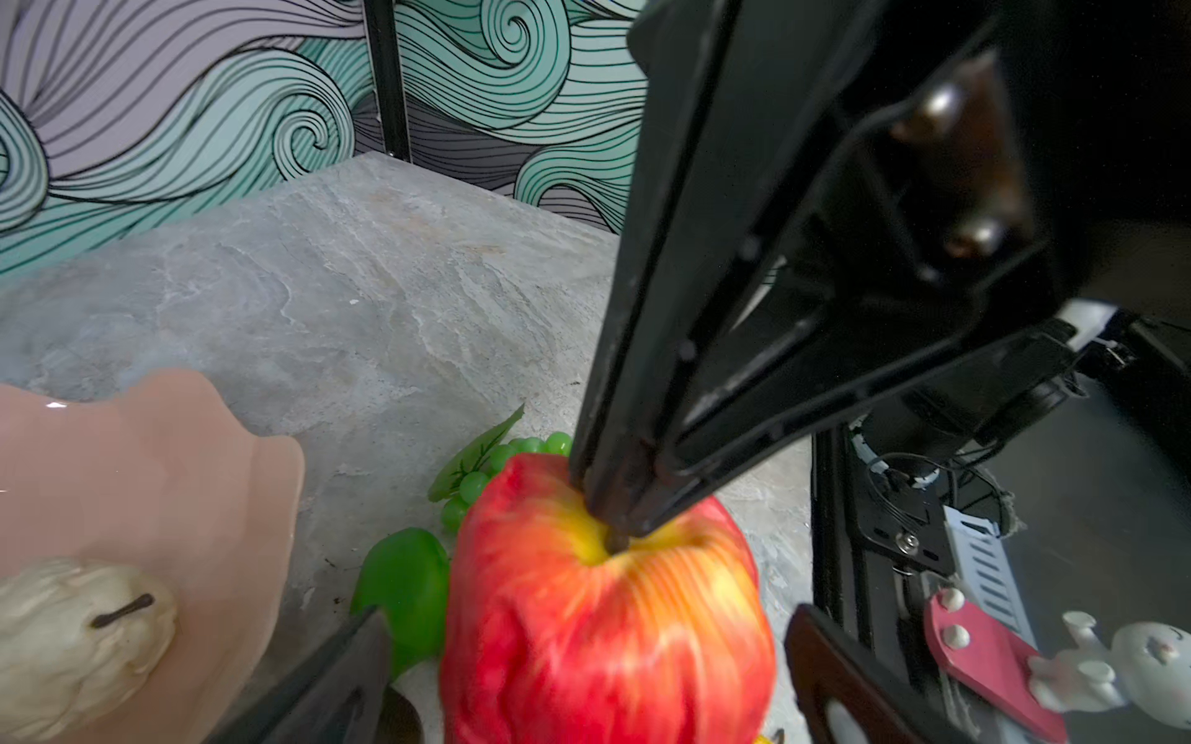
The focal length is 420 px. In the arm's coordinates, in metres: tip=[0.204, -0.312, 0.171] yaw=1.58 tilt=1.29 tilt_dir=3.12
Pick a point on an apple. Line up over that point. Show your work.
Apple: at (605, 612)
Where the gripper would land: (583, 624)
Gap right in the picture ≈ -0.001 m
Gap up in the picture ≈ -0.010 m (measured parallel to the ground, though from here the point appears above the landing spot)
Picture right, in the arm's axes = (cos(yaw), sin(yaw)) = (cos(1.58), sin(1.58)) = (-0.009, 1.000)
Picture up, in the arm's axes = (-sin(yaw), cos(yaw)) = (-1.000, -0.009)
Move = gap right × picture right + gap up × picture up = -0.001 × (-0.009, 1.000) + (-0.010) × (-1.000, -0.009) = (0.010, -0.001) m
New position = tip + move = (0.204, -0.312) + (0.010, -0.001) = (0.214, -0.313) m
Distance to move = √(0.010² + (-0.001)²) = 0.010 m
Already lined up (within 0.02 m)? 0.010 < 0.02, so yes
